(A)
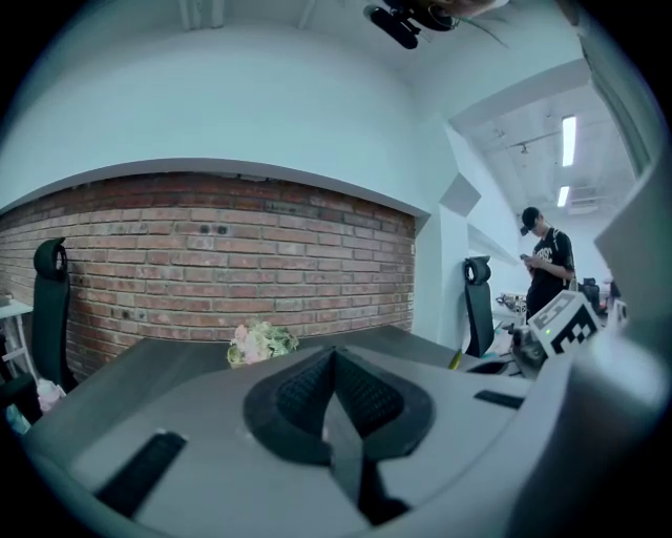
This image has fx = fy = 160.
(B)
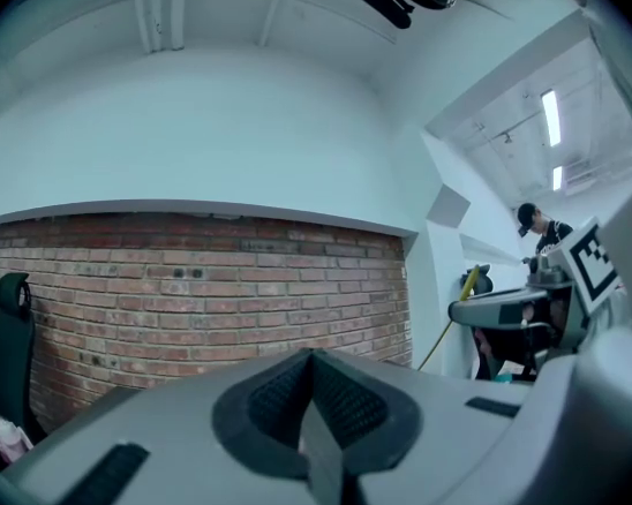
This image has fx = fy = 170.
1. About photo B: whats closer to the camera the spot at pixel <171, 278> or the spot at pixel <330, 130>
The spot at pixel <171, 278>
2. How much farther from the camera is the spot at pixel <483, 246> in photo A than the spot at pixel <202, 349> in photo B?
1.095 meters
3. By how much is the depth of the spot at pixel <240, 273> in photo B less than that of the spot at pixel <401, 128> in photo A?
0.166 meters
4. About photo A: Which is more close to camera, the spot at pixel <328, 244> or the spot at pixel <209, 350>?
The spot at pixel <209, 350>
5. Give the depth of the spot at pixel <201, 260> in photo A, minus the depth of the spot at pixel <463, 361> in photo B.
-0.234 meters
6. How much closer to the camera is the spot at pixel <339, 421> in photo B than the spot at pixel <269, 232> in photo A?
0.536 meters
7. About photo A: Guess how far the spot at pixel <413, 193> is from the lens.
0.786 meters
